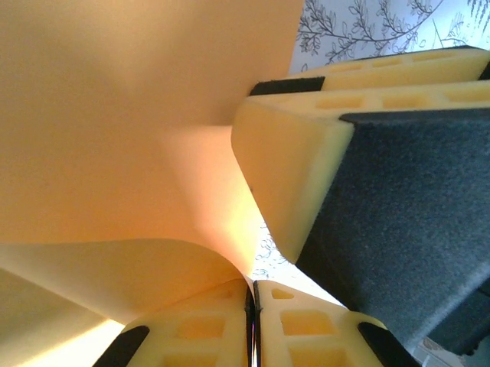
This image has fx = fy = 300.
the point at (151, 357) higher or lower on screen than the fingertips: lower
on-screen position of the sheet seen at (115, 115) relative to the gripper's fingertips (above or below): above
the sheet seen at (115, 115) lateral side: left
